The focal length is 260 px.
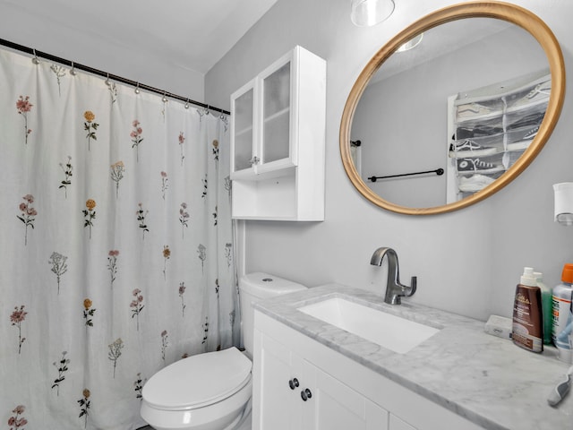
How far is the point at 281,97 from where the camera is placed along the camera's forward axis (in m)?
1.26

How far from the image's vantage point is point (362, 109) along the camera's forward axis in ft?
3.66

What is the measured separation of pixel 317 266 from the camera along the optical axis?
1308 mm

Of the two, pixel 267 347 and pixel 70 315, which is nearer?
pixel 267 347

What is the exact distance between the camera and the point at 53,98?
1.25m

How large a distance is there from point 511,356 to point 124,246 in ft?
5.33

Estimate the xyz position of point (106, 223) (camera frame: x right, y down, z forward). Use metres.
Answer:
(-0.94, 0.04, 1.37)

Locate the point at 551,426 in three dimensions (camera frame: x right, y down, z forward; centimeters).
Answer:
(39, 31, 38)

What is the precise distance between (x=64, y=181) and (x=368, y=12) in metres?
1.54

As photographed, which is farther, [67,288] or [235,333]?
[235,333]

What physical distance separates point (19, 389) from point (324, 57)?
2061 millimetres

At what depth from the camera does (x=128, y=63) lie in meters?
2.02

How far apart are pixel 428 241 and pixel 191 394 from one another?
110 cm

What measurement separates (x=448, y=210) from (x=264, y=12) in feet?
5.40

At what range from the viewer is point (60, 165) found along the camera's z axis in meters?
1.26

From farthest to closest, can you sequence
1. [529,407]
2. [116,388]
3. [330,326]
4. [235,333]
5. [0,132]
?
1. [235,333]
2. [116,388]
3. [0,132]
4. [330,326]
5. [529,407]

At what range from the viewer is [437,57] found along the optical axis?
90cm

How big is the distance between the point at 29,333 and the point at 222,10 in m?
2.04

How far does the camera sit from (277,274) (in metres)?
1.55

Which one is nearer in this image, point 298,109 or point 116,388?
point 298,109

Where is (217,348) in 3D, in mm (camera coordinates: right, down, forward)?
(-461, 890, 1742)

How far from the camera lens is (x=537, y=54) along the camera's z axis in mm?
717

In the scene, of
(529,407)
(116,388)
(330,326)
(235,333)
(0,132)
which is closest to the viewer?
(529,407)
